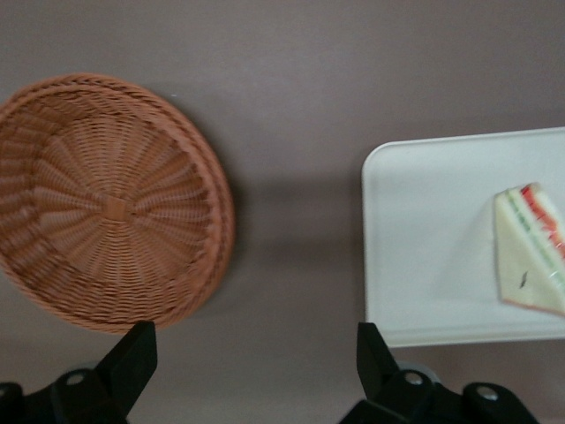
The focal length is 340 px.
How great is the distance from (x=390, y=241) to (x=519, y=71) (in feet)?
0.761

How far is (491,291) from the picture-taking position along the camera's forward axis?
17.11 inches

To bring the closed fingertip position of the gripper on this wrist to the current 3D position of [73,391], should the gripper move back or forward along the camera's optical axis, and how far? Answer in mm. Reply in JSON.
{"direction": "back", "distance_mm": 65}

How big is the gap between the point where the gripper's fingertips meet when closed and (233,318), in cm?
31.4

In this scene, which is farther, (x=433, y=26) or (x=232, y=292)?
(x=232, y=292)

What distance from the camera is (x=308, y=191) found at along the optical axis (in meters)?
0.411

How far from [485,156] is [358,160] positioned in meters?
0.144

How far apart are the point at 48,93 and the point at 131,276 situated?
0.225 meters

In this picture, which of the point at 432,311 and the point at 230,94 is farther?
the point at 432,311

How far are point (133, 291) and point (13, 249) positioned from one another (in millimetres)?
144

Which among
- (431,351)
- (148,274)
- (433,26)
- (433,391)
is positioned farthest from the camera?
(431,351)

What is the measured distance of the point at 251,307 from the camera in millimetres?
456

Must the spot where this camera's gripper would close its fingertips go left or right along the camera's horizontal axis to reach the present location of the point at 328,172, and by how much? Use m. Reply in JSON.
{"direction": "right", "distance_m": 0.064}

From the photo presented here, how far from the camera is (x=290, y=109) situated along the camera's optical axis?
0.387 meters

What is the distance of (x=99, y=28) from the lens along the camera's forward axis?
0.372m

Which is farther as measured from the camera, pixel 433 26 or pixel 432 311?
pixel 432 311

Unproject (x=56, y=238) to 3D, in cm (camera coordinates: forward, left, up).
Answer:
(42.8, 28.8, -2.8)

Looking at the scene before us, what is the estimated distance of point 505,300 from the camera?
0.438 m

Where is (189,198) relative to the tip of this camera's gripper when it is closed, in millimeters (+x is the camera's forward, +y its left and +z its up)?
(240, 101, 74)

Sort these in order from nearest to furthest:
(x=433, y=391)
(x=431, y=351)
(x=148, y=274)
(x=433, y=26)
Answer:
1. (x=433, y=391)
2. (x=433, y=26)
3. (x=148, y=274)
4. (x=431, y=351)

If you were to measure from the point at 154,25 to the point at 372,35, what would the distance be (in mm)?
236

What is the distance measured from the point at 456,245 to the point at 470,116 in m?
0.153

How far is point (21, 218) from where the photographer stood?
0.409 m

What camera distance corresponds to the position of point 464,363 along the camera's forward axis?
18.29 inches

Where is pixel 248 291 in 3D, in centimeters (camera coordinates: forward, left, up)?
(44.9, 4.8, -9.9)

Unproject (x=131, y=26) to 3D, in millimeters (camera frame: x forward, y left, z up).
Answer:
(370, 168, 208)

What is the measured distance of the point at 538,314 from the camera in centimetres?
44.0
